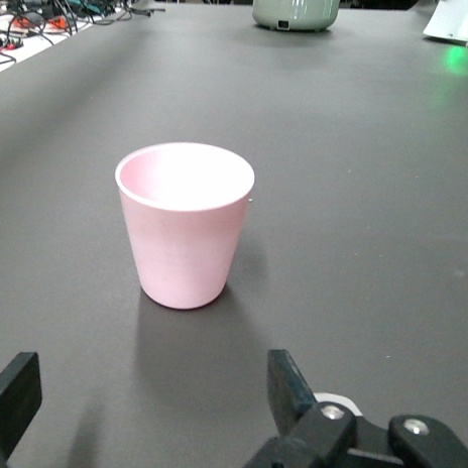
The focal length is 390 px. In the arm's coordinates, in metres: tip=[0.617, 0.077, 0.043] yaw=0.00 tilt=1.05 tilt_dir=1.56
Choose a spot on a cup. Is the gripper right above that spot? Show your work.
Cup: at (183, 191)
Where the gripper would land: (159, 421)
Error right in the image ~ 0.014 m
Error up in the image ~ 0.120 m
Image right, in the arm's axes = (cos(yaw), sin(yaw)) = (cos(0.00), sin(0.00)) = (1.000, 0.000)
Image up, in the arm's axes = (-sin(yaw), cos(yaw)) = (0.000, 1.000)
Move = error right * image right + error up * image up = 0.014 * (1.000, 0.000) + 0.120 * (0.000, 1.000) = (0.014, 0.120) m
Target = tip + move = (0.617, 0.077) + (0.014, 0.120) = (0.631, 0.197) m
Distance to move = sqrt(0.014**2 + 0.120**2) = 0.121 m
Lined up (within 0.02 m)? 0.121 >= 0.02, so no
